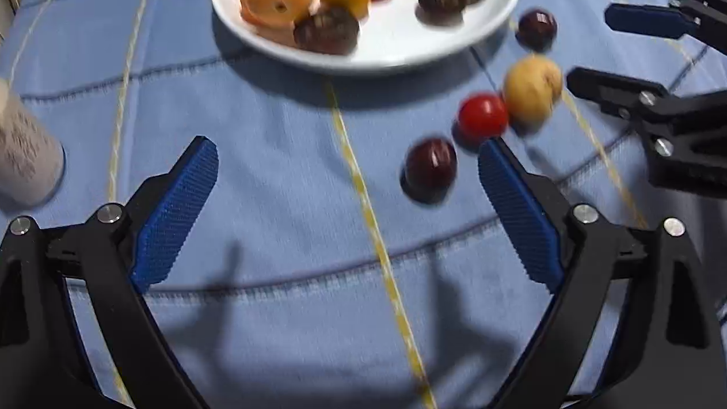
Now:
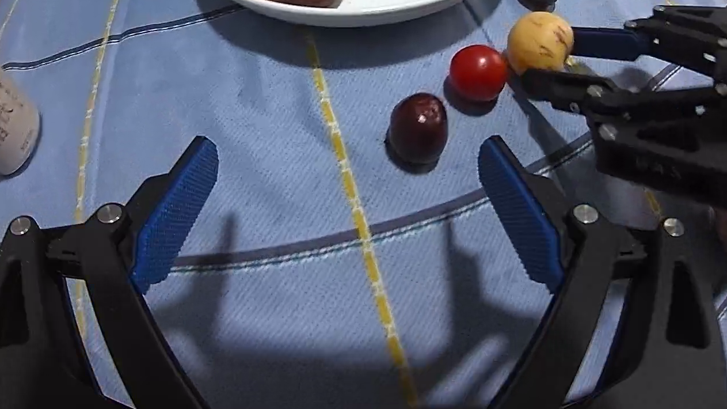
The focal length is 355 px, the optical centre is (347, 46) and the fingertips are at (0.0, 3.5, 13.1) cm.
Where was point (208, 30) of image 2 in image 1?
[229, 74]
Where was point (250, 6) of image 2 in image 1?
[270, 54]
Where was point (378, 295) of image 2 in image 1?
[398, 312]
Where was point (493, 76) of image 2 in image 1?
[497, 120]
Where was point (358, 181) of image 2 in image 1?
[378, 214]
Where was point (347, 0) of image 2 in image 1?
[362, 49]
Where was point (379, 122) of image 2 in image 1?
[395, 163]
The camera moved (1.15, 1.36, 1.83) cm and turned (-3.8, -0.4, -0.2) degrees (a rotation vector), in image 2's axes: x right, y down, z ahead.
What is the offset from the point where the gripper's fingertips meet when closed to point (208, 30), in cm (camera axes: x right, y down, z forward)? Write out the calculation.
Match in image 1: (229, 74)
Lens distortion: too large to triangulate
Depth ≈ 22.6 cm
Right of the camera ≈ -9.4 cm
Down from the camera ≈ -1.1 cm
From the fingertips = (right, down, depth) - fingertips = (-9.4, -1.1, 22.6) - (0.0, 3.5, 13.1) = (-9.4, -4.6, 9.5) cm
Between the fingers? no
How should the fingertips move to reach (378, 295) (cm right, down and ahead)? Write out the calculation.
Match in image 1: (398, 312)
Lens distortion: too large to triangulate
Depth ≈ 12.1 cm
Right of the camera ≈ 1.3 cm
Down from the camera ≈ 10.4 cm
From the fingertips = (right, down, depth) - fingertips = (1.3, 10.4, 12.1) - (0.0, 3.5, 13.1) = (1.3, 6.9, -1.0) cm
Between the fingers? no
